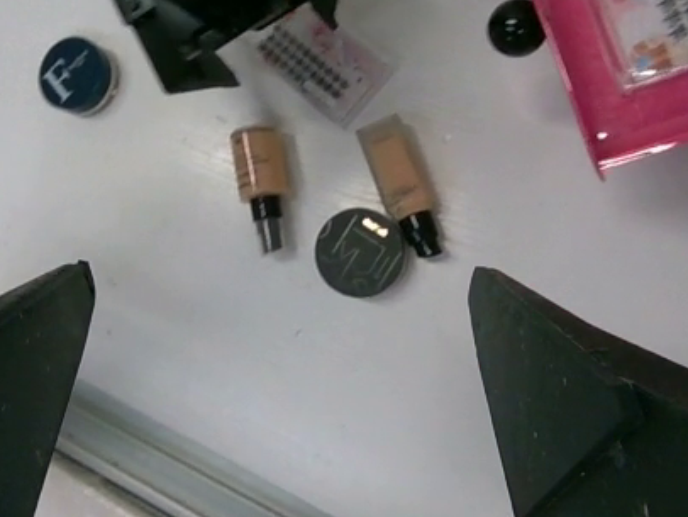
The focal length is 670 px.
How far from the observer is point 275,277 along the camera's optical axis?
0.499 metres

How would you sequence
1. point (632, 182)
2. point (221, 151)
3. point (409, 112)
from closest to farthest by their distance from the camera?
point (632, 182), point (409, 112), point (221, 151)

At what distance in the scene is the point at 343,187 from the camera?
0.488 metres

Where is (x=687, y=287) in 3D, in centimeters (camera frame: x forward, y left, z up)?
(43.0, -21.4, -1.7)

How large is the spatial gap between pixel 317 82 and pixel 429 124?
3.63 inches

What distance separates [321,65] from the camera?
1.630 ft

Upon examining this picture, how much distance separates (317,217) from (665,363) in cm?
40.4

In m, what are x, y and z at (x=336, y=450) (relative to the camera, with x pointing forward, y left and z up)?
(0.483, 0.006, -0.134)

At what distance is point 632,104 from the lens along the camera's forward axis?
331mm

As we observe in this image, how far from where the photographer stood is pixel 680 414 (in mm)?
73

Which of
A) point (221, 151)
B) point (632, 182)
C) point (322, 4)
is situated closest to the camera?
point (322, 4)

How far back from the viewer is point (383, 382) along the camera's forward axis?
47.5cm

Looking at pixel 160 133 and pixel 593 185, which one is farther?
pixel 160 133

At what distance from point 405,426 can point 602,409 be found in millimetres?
395

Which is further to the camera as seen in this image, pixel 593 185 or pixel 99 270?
pixel 99 270

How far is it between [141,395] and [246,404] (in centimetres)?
8.9

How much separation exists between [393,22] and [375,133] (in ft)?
0.309

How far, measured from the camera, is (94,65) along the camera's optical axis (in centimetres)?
52.0

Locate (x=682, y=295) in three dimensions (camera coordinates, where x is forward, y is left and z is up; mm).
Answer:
(431, -211, -23)

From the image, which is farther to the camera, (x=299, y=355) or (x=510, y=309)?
(x=299, y=355)

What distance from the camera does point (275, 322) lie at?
49.7 centimetres

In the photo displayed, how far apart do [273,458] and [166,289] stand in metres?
0.152

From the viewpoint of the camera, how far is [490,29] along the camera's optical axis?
0.341 meters
